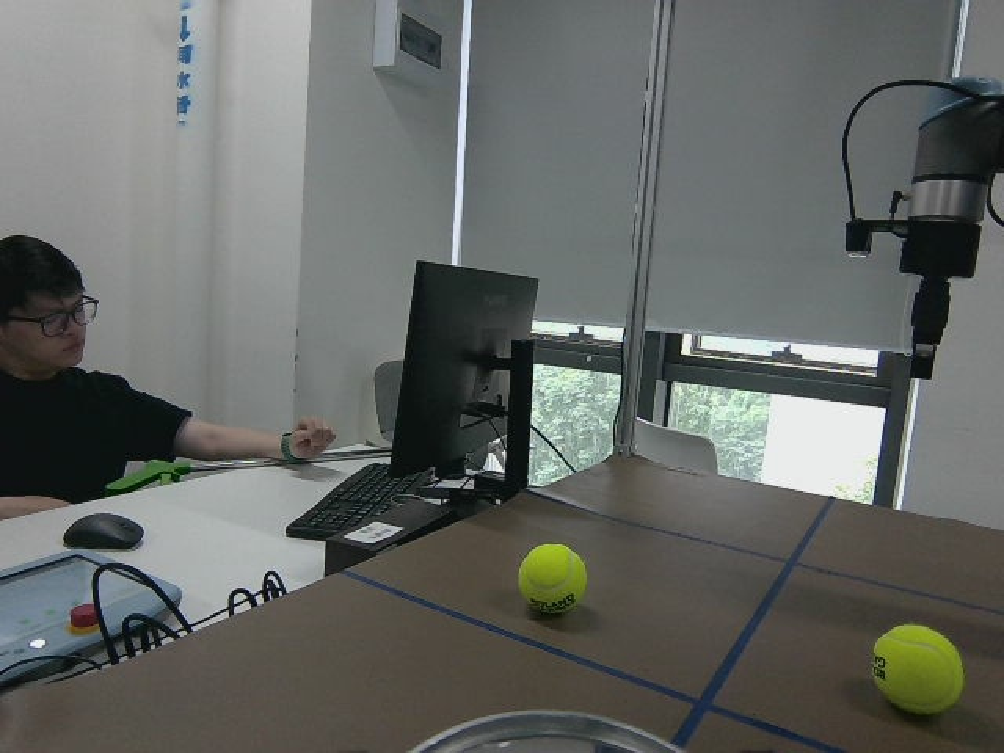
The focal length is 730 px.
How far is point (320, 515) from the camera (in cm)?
120.5
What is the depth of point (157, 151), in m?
2.394
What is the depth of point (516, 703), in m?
0.574
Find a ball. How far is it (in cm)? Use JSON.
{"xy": [918, 673], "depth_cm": 58.3}
